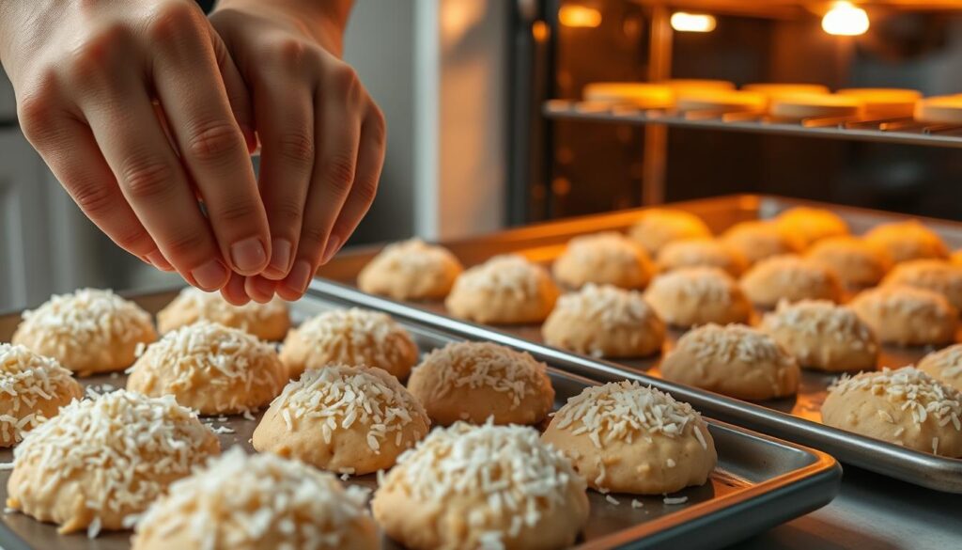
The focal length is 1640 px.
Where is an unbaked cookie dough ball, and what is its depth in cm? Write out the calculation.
Pixel: (107, 460)
Edge pixels: (7, 500), (207, 427)
Apparent size = √((207 - 7)² + (500 - 427)²) = 213 px
True size ≈ 6.3 cm
Distance = focal length × true size / apparent size = 1640 × 6.3 / 213 = 48.5 cm
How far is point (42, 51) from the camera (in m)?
0.476
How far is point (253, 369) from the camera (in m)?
0.590
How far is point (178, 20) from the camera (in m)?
0.476
